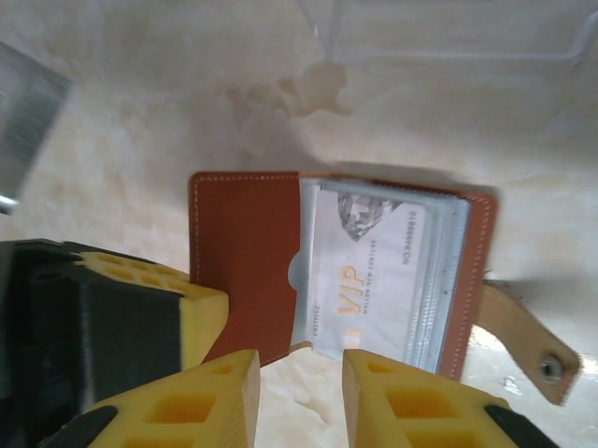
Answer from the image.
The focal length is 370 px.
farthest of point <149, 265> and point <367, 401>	Point <149, 265>.
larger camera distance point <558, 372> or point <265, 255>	Point <265, 255>.
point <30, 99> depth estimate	101mm.
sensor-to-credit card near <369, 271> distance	183mm.
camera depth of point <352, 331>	194mm.
